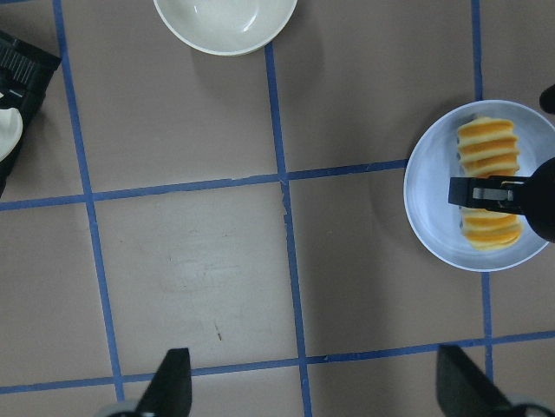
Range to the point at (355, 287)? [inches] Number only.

20.0

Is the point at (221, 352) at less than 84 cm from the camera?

yes

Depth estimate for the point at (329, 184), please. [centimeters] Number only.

49.0

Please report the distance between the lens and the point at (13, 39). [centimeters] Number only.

42.6

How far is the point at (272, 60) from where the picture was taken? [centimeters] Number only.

47.0

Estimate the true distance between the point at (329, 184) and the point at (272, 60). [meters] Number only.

0.161

